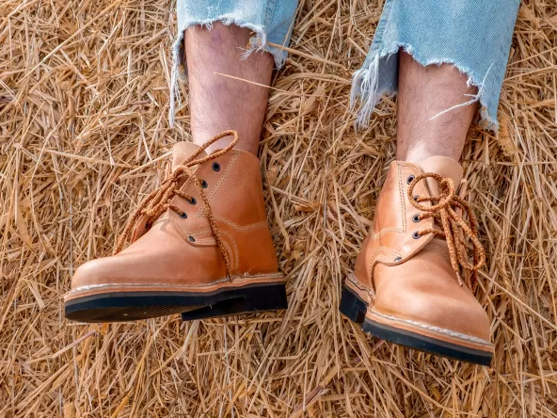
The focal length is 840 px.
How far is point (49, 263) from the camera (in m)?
1.231
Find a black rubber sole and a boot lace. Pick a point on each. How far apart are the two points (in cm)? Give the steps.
Black rubber sole: at (177, 303), depth ≈ 101.6 cm
Boot lace: at (170, 192), depth ≈ 107.2 cm
Gap in the image plane ≈ 13.7 cm
Depth gap = 107.2 - 101.6 = 5.6 cm
Total distance = √(gap in the image plane² + depth gap²) = √(13.7² + 5.6²) = 14.8 cm
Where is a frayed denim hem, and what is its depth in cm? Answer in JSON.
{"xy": [386, 85], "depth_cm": 112.8}
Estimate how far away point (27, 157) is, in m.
1.255
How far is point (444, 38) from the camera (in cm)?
105.3
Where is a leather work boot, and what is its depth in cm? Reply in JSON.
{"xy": [188, 246], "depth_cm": 105.1}
